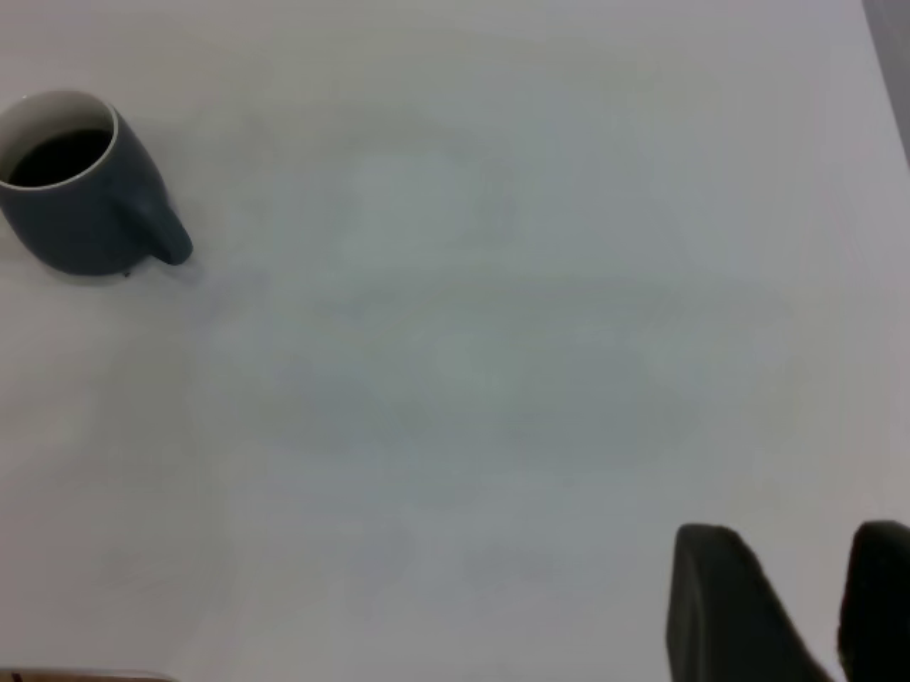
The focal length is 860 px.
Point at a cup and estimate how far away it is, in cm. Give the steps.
Position in the image: (83, 195)
Opposite edges: (35, 96), (118, 272)
Apparent size = sqrt((118 - 35)^2 + (272 - 96)^2) = 195 px
Physical size: about 11.2 cm
Distance = focal length * physical size / apparent size = 860 * 11.2 / 195 = 49.4 cm
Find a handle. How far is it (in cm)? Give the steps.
Position in the image: (168, 242)
Opposite edges: (135, 193), (182, 260)
Apparent size = sqrt((182 - 135)^2 + (260 - 193)^2) = 82 px
Physical size: about 5.0 cm
Distance = focal length * physical size / apparent size = 860 * 5.0 / 82 = 52.4 cm
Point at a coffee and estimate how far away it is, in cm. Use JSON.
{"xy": [59, 159], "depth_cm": 52.8}
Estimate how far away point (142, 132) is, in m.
0.593
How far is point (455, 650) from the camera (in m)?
0.437
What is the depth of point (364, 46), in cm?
63.6
